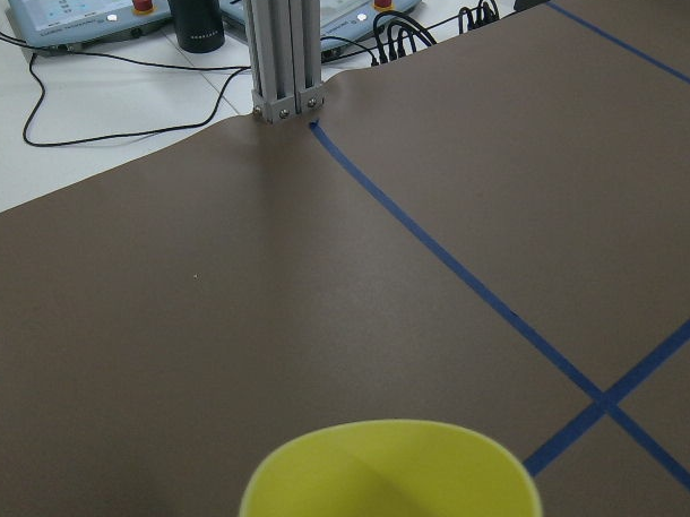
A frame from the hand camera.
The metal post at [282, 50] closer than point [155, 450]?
No
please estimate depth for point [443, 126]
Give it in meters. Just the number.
0.523
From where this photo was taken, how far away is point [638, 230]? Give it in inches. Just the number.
17.4
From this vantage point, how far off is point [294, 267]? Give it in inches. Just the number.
16.2
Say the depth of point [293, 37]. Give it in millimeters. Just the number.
470
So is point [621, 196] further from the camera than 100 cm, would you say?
No
